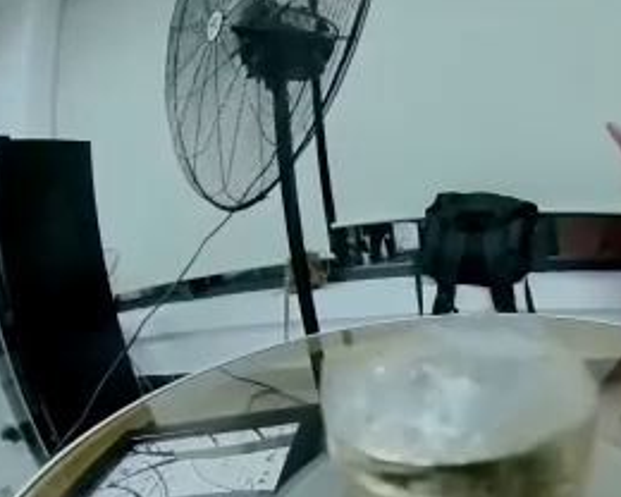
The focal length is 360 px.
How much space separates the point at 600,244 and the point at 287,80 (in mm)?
1242

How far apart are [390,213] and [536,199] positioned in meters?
0.56

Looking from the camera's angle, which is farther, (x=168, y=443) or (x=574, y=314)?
(x=574, y=314)

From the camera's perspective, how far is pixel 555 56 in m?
1.14

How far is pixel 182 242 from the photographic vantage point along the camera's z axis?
1.91 meters

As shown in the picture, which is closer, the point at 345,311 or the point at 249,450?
the point at 249,450

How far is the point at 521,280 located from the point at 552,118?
24.89 inches

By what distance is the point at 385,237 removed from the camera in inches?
59.62

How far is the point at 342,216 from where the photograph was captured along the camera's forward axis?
155.7 centimetres

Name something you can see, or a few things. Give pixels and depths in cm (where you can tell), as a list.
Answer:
- container [462, 471]
- black bag [476, 247]: 109.6 cm
- pedestal fan [275, 17]

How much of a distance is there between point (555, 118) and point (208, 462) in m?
1.46

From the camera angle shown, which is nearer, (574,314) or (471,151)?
(574,314)

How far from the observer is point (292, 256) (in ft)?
2.94

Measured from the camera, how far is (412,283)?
1.45m

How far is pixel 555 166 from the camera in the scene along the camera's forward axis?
116.1cm

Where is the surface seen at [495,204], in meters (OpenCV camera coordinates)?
(0.583, -0.176, 1.123)

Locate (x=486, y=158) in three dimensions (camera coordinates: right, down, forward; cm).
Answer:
(60.9, -36.5, 127.8)

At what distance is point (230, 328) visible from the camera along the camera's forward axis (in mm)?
1558
